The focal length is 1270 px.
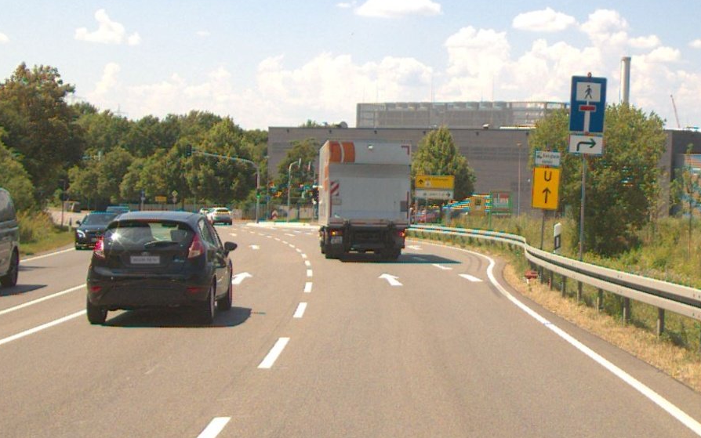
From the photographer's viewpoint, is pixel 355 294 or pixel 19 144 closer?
pixel 355 294

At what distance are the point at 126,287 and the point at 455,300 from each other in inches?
302

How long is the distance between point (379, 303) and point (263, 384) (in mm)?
9879

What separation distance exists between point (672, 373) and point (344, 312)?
26.3 ft

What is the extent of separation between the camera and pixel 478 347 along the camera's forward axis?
47.2 feet

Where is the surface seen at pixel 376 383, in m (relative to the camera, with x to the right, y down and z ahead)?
(0.24, 1.42, 11.49)

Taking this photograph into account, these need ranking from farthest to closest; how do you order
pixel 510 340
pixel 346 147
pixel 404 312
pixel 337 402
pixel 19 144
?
pixel 19 144 > pixel 346 147 > pixel 404 312 > pixel 510 340 > pixel 337 402

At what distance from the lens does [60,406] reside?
401 inches

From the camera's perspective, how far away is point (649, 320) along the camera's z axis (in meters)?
17.1

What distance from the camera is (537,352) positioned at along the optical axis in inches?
545

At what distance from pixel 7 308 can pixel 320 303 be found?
4941mm

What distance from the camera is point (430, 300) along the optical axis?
22115 mm

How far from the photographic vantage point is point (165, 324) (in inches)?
680

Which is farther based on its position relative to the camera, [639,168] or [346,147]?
[639,168]

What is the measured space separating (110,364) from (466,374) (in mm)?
3568

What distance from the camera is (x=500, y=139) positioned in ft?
92.2

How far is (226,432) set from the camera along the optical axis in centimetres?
895

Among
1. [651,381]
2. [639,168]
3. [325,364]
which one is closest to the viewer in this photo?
[651,381]

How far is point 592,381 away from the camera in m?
11.5

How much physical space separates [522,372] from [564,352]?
1.78 metres

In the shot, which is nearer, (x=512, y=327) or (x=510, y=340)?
(x=510, y=340)

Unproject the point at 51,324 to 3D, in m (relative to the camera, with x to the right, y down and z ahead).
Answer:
(-3.96, 1.34, 17.20)

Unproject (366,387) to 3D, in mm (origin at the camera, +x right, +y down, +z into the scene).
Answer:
(143, 1413, 11187)
